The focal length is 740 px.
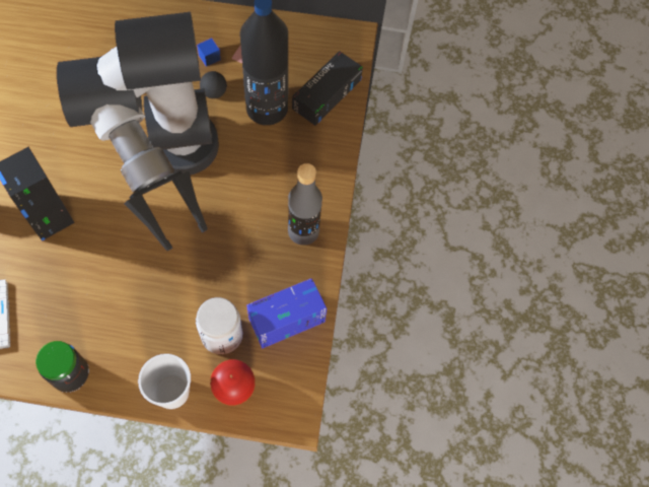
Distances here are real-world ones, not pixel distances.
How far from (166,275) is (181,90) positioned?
0.361m

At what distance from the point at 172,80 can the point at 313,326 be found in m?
0.505

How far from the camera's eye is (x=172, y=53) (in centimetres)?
109.7

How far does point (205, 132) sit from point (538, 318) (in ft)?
4.397

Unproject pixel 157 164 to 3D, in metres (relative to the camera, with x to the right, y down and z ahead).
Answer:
(-0.264, -0.124, 1.164)

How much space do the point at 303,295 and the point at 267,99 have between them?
408 millimetres

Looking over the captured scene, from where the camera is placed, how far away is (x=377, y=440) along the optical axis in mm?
2120

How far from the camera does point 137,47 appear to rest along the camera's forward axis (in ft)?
3.570

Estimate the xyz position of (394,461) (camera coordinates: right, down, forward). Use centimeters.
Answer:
(19.7, 61.1, 210.0)

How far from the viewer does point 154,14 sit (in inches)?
64.39

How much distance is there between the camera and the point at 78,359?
1.233 meters

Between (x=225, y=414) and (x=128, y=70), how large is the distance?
59.9 centimetres

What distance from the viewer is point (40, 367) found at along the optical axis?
1204 millimetres

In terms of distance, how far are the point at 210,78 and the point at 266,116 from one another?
13.9 cm

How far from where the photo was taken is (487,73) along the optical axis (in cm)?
266.5

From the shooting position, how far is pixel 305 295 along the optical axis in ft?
4.265

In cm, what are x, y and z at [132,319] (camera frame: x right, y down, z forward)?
(-35.2, 13.9, 134.6)

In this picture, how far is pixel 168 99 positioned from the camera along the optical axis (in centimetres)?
122.5
